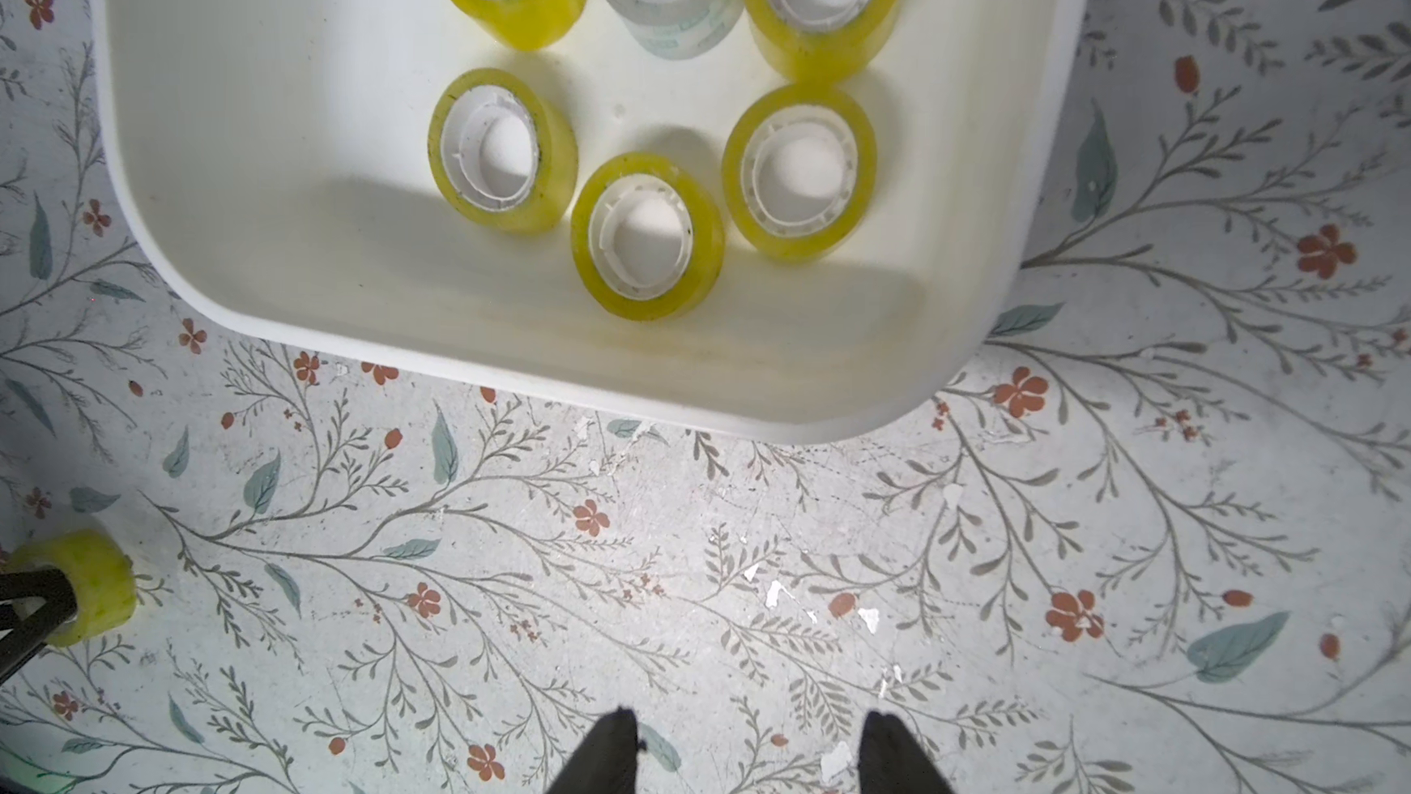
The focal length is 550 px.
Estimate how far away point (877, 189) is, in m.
0.179
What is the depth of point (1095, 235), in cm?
17.2
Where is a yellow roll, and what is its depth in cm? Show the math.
Pixel: (645, 216)
Edges: (573, 237), (724, 237)
Size in pixels = 724 - 573 = 151 px
Actual size: about 5.0 cm
Depth = focal length * actual size / size in pixels = 550 * 5.0 / 151 = 18.2 cm
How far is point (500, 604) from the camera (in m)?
0.232
